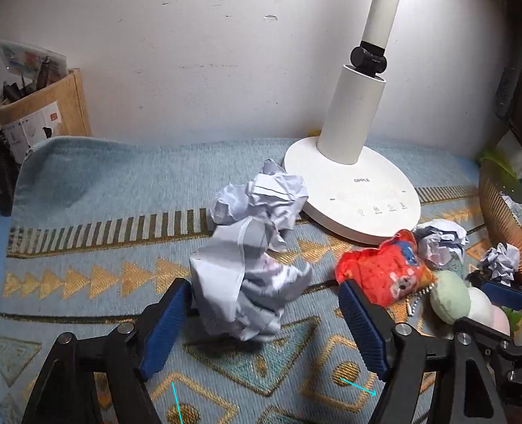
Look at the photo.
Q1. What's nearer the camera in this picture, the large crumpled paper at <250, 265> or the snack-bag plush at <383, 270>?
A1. The large crumpled paper

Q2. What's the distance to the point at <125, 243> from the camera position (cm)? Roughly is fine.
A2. Approximately 16cm

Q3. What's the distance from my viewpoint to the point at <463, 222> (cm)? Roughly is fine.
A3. Approximately 23cm

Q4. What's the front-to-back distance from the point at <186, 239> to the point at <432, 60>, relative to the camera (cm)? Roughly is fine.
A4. Approximately 5cm

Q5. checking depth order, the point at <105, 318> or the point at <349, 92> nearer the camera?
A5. The point at <105, 318>

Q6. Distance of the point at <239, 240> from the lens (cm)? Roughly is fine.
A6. Approximately 10cm

